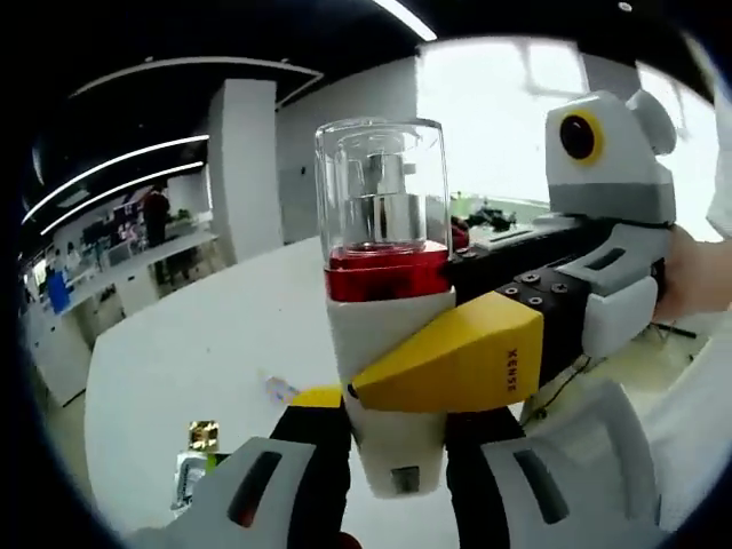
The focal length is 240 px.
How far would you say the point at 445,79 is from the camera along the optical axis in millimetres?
1721

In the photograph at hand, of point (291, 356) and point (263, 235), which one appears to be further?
point (263, 235)

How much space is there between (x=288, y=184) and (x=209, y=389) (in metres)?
3.347

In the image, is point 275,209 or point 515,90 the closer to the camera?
point 515,90

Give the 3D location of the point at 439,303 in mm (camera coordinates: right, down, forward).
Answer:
(13, 6, 63)

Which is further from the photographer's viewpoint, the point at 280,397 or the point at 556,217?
the point at 280,397

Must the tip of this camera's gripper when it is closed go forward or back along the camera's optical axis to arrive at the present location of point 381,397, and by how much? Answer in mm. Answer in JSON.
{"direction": "back", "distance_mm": 69}

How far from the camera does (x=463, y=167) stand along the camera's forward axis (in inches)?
80.31

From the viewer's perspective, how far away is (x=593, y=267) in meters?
0.059

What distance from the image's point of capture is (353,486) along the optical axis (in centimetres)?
21.0

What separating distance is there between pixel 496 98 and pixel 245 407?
8.516 feet

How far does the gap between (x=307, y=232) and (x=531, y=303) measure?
3.458 meters

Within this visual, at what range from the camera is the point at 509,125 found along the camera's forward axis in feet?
5.439

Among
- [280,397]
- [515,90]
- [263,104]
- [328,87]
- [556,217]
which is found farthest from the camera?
[328,87]

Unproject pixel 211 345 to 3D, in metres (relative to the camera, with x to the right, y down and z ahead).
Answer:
(-0.421, 0.151, 0.441)

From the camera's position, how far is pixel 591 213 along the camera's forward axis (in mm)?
92

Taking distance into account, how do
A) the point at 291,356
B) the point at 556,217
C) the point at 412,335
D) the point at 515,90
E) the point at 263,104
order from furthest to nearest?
1. the point at 263,104
2. the point at 515,90
3. the point at 291,356
4. the point at 556,217
5. the point at 412,335

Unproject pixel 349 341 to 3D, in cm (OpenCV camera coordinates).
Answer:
(-1.1, 1.6, 6.4)

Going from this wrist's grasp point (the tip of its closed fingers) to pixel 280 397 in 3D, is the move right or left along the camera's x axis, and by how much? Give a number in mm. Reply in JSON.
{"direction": "left", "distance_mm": 177}

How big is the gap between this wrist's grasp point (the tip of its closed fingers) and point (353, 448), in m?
0.224

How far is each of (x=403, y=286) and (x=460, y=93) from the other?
8.376 ft

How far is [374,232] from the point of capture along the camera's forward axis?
64 mm

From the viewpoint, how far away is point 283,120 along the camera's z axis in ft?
9.002

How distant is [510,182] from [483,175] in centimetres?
26.7

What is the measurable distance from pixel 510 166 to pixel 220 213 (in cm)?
303.6

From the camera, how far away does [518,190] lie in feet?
6.141

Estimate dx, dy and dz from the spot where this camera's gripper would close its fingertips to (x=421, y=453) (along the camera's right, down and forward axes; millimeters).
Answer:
(15, 15, -49)
